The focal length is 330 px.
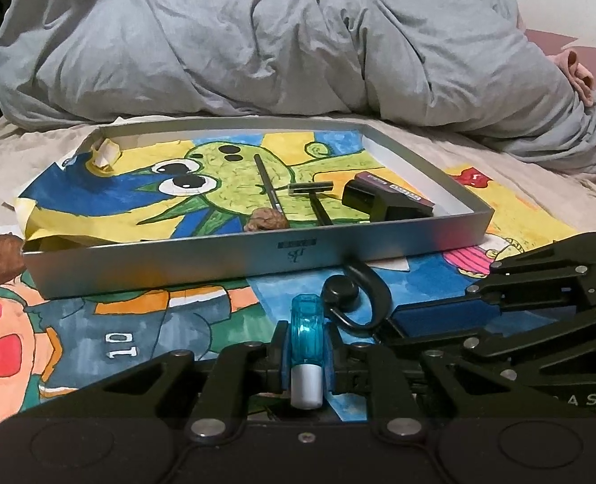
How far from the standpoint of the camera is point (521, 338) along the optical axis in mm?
107

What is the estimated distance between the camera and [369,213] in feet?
0.943

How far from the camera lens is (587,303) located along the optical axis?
4.18 inches

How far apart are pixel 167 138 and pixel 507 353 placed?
392mm

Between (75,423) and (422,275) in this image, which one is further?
(422,275)

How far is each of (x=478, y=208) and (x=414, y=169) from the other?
0.336 feet

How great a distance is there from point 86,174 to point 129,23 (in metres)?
0.369

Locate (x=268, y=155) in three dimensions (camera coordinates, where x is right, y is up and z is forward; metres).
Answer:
(-0.034, 0.099, 0.374)

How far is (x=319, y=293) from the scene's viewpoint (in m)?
0.204

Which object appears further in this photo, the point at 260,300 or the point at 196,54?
the point at 196,54

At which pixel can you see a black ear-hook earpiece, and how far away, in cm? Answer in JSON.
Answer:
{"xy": [350, 300], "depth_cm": 19.3}

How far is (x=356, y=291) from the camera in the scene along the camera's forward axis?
0.196 m

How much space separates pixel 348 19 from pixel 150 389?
59.9 centimetres

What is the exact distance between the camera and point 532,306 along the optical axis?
0.144 metres

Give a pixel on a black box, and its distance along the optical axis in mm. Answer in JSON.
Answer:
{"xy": [366, 199], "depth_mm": 283}

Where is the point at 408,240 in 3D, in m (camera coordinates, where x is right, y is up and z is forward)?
(0.079, 0.001, 0.230)

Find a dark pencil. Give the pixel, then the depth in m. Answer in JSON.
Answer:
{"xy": [268, 186], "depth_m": 0.304}

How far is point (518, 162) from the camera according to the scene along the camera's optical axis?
556 millimetres

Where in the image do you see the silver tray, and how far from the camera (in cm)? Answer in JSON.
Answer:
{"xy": [214, 262], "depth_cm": 18.8}

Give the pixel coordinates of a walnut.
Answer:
(265, 225)

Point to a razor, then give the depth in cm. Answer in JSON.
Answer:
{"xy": [310, 188], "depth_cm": 30.0}

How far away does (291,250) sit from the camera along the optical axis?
20.0 cm

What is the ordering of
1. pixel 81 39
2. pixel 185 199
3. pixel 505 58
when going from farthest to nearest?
pixel 505 58, pixel 81 39, pixel 185 199
